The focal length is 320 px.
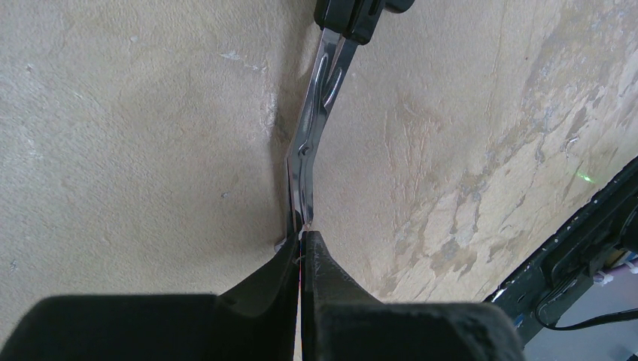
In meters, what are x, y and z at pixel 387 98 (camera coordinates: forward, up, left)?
(0.143, 0.038, -0.028)

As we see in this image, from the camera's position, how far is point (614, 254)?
1.090 feet

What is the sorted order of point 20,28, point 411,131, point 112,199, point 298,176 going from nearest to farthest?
point 20,28 < point 112,199 < point 298,176 < point 411,131

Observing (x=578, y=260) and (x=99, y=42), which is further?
(x=578, y=260)

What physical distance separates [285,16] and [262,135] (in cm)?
4.3

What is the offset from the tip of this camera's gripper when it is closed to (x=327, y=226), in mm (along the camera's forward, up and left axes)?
(11, 4, -10)

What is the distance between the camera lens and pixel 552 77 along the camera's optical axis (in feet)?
0.610

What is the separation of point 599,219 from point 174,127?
33.2cm

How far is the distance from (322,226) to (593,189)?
253mm

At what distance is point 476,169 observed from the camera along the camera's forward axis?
191 millimetres

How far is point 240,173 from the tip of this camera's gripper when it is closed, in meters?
0.043

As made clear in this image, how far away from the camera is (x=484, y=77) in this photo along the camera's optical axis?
0.163 m

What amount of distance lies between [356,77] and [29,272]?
139 millimetres

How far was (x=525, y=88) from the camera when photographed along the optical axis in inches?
7.07

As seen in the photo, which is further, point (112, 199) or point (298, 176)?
point (298, 176)

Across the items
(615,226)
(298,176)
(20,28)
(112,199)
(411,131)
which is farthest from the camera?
(615,226)

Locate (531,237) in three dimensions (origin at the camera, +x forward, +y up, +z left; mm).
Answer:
(256, -43, -166)

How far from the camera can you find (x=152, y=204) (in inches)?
4.68

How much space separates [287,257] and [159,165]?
0.183ft

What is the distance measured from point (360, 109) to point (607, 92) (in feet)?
0.636

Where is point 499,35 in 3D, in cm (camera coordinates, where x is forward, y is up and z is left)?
(15.6, 7.2, -8.6)

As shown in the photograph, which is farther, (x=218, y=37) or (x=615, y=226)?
(x=615, y=226)

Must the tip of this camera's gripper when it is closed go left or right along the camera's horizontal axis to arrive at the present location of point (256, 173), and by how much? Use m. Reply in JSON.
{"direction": "left", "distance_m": 0.019}

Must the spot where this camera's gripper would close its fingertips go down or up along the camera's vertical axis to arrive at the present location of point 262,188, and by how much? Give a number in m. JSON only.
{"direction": "up", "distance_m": 0.023}

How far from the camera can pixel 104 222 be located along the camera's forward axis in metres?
0.114

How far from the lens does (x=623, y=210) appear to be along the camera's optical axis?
0.274 meters

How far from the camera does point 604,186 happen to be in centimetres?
27.3
